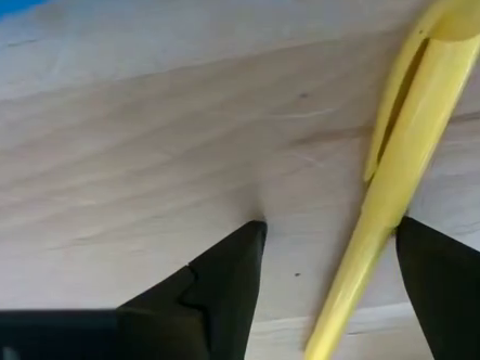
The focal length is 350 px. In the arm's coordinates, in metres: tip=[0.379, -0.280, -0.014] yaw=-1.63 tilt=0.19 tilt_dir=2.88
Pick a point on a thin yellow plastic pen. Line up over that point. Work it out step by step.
Thin yellow plastic pen: at (398, 176)
Going straight down, the gripper lands at: (324, 230)
Offset right in the picture: about 0.018 m
Offset up in the picture: about 0.023 m
Picture right, in the arm's axes = (cos(yaw), sin(yaw)) = (cos(-1.63), sin(-1.63)) = (-0.059, -0.998)
Picture up, in the arm's axes = (-sin(yaw), cos(yaw)) = (0.998, -0.059)
Move = offset right * picture right + offset up * picture up = 0.018 * (-0.059, -0.998) + 0.023 * (0.998, -0.059) = (0.022, -0.019) m
Goal = tip + move = (0.379, -0.280) + (0.022, -0.019) = (0.401, -0.299) m
Distance to move = sqrt(0.022^2 + (-0.019)^2) = 0.029 m
Lined up to begin with (within 0.02 m)? 0.029 >= 0.02, so no
